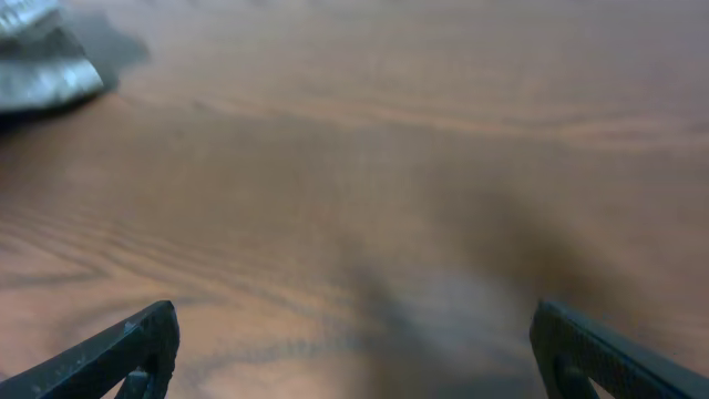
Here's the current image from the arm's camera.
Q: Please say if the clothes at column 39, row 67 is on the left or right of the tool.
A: left
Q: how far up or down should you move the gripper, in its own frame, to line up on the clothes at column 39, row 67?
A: up: 4 centimeters
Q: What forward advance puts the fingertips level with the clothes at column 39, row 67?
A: 30 centimeters
